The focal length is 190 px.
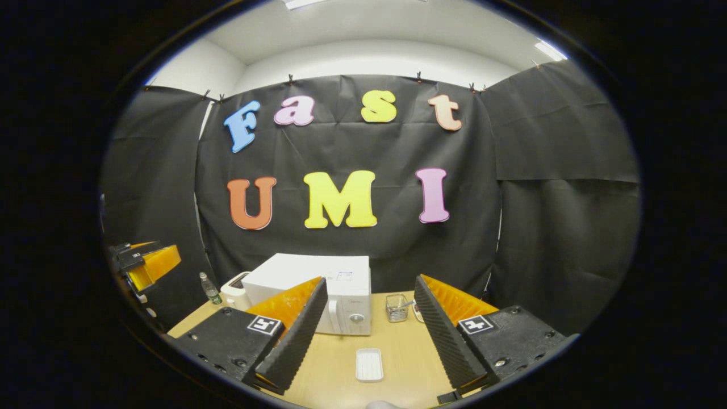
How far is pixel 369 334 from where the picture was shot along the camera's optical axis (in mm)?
454

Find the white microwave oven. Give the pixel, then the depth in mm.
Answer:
(349, 292), 445 mm

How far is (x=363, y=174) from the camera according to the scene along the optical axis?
907mm

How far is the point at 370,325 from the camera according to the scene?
44.7cm

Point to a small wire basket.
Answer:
[397, 307]

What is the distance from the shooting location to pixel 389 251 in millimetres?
896

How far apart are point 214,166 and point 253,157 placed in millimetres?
312

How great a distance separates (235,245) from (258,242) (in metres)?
0.18

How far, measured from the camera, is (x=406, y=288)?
35.75 inches

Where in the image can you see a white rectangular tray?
(369,364)

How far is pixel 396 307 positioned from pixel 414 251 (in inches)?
14.96

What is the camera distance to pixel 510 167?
0.76 metres

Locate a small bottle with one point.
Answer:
(210, 289)

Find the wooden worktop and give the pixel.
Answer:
[397,351]

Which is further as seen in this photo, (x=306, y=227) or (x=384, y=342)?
(x=306, y=227)

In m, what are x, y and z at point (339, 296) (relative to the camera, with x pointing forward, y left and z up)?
(0.432, 0.071, -0.264)

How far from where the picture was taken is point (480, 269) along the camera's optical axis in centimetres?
90.4

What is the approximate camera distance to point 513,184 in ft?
2.48

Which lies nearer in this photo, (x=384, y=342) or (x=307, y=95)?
(x=384, y=342)

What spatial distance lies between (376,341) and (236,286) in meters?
0.58

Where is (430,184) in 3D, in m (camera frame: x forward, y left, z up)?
(0.878, -0.327, 0.141)

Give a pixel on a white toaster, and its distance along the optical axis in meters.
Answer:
[234, 289], 0.486 meters
